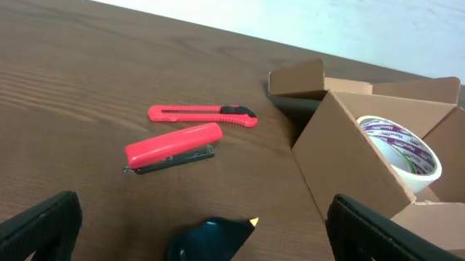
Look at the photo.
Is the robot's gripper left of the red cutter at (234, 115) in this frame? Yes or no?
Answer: yes
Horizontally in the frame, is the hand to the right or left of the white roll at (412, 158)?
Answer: left
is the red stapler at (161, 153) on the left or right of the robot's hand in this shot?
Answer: left
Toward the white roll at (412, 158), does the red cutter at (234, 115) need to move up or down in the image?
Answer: down
